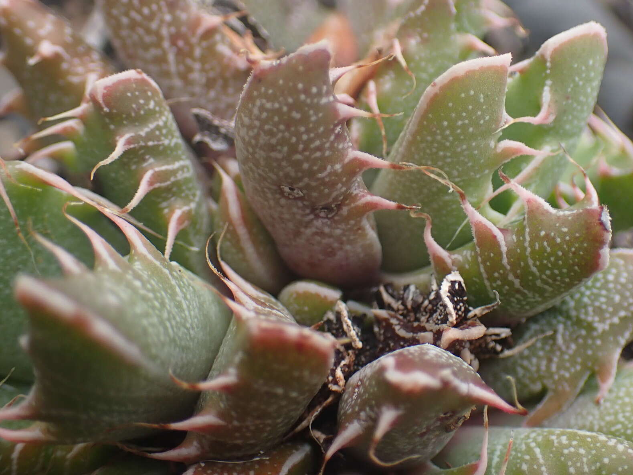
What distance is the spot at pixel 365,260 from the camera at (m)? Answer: 0.097
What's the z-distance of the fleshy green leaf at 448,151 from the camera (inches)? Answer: 3.6
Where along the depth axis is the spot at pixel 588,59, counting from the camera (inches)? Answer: 3.8
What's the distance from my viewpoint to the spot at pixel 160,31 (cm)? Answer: 10.2
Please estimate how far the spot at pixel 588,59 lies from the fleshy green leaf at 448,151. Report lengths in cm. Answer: 1.9
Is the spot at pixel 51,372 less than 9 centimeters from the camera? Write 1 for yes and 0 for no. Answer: 1
